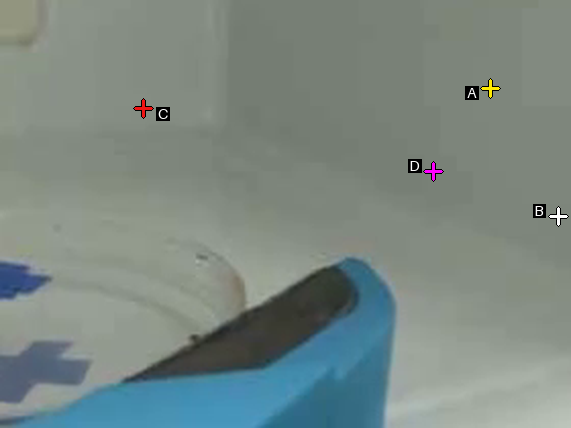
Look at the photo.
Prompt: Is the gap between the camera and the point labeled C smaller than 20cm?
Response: No.

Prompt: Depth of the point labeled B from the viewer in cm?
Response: 24cm.

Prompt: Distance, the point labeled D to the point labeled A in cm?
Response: 4cm.

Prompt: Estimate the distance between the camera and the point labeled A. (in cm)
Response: 26cm.

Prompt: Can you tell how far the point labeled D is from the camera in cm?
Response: 29cm.

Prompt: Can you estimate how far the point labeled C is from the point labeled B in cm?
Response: 21cm.

